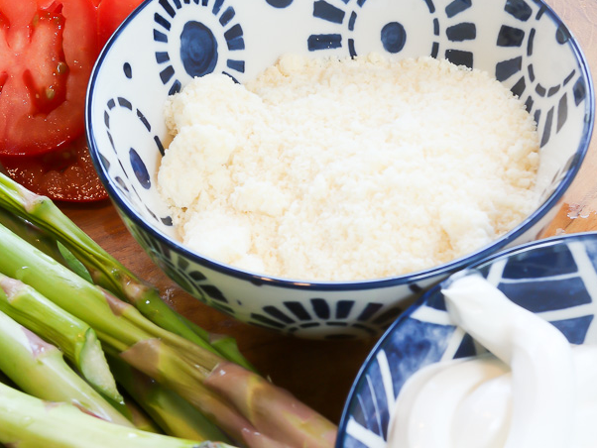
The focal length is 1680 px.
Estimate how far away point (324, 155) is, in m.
0.473
